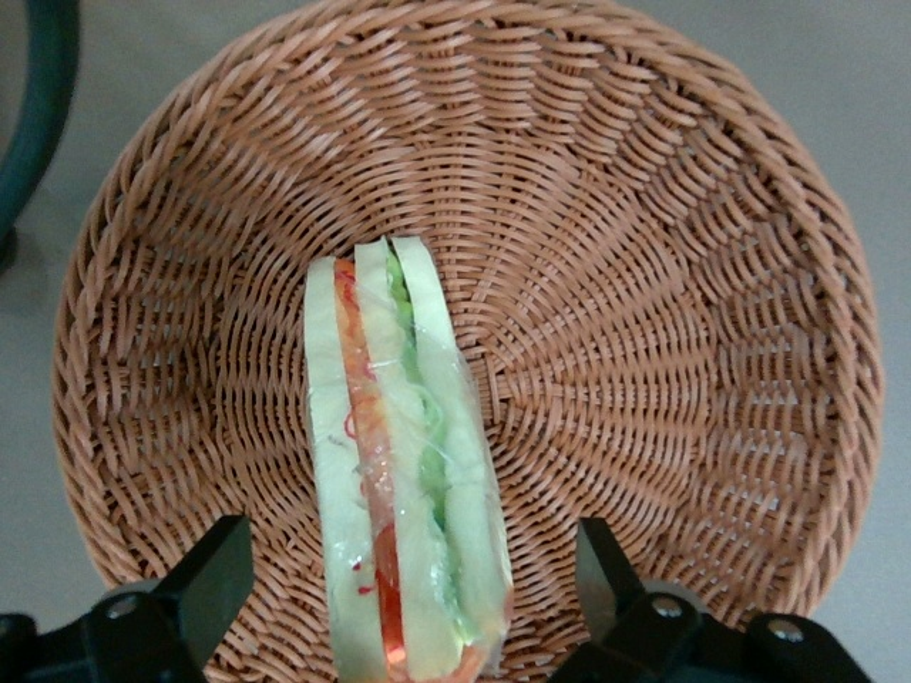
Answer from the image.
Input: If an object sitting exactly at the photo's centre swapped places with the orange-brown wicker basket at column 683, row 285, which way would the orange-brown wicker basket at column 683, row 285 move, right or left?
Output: Left
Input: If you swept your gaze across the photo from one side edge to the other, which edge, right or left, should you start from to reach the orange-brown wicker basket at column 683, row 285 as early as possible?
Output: Right
